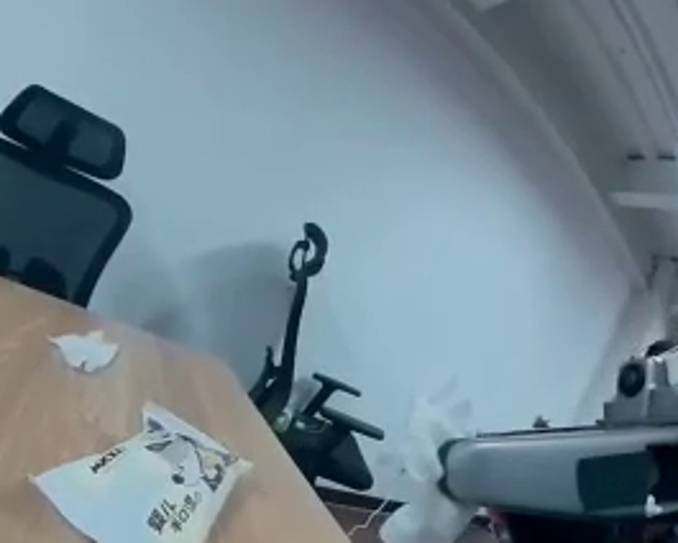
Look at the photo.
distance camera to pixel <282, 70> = 1.66 meters
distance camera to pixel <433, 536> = 0.12 meters
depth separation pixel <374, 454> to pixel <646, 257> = 1.07 meters
